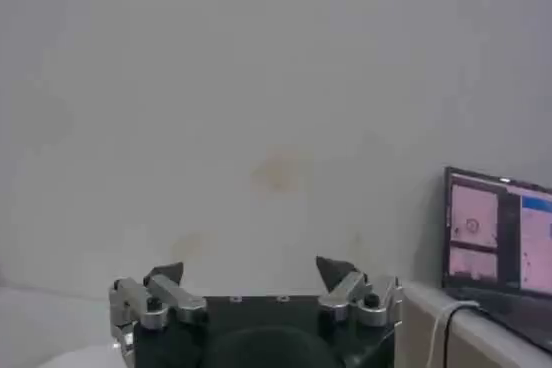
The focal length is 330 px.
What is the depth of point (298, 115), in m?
0.636
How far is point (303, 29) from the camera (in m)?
0.620
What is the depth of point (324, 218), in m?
0.663
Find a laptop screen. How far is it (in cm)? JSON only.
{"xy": [499, 234], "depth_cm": 65.1}
